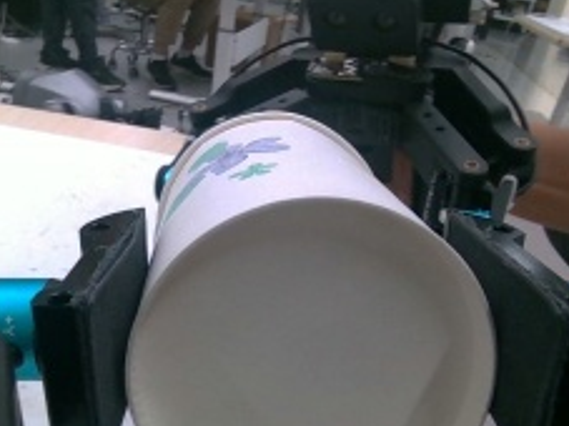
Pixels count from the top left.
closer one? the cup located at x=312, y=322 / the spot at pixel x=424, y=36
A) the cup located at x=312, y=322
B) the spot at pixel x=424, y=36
A

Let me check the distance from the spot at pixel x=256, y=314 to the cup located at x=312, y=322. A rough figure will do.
8mm

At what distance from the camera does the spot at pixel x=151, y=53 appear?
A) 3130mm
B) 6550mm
A

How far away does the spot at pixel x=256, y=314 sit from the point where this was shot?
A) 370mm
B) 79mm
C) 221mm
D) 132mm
B

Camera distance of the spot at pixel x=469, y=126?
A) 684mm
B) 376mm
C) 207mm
C

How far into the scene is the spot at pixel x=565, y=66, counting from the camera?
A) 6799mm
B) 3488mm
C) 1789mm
B

